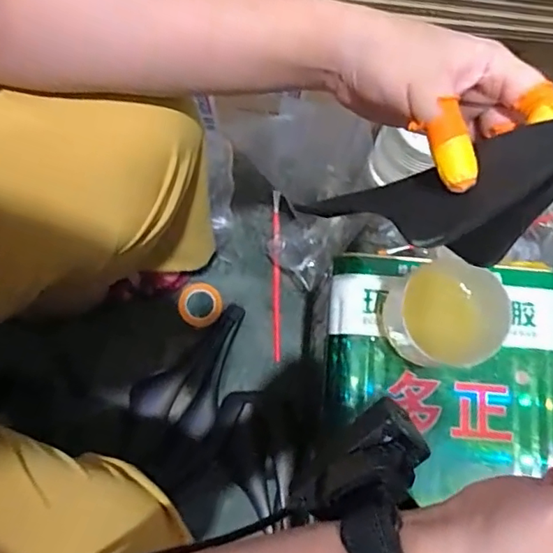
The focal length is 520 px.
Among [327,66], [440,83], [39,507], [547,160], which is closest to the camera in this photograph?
[547,160]

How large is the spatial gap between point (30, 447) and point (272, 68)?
0.329m

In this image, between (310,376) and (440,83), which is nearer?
(440,83)

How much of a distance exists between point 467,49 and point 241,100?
408 mm

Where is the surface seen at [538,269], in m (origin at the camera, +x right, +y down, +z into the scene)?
(0.265, -0.007, 0.522)

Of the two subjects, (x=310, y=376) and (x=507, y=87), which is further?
(x=310, y=376)

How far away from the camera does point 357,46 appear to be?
294 millimetres

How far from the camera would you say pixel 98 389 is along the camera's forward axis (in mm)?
694

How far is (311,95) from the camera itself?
2.043 ft

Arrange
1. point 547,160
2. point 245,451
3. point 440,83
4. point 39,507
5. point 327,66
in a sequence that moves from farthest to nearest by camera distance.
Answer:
point 245,451 → point 39,507 → point 327,66 → point 440,83 → point 547,160

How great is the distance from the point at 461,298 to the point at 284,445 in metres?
0.338

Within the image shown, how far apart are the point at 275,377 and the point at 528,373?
336 millimetres

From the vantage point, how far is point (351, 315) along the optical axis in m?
0.508

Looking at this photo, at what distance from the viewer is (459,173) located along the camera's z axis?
0.281 metres

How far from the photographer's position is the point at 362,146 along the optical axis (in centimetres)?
60.8

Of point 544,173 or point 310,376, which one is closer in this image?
point 544,173

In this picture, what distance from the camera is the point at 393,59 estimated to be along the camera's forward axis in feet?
0.932

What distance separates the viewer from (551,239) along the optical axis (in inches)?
27.47

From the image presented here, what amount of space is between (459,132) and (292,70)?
10.6cm

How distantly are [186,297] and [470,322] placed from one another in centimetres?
41.4

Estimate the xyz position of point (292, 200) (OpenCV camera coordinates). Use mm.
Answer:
(23, -113, 764)

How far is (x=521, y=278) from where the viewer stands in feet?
1.709

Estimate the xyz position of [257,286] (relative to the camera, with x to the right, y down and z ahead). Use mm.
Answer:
(-27, 15, 751)
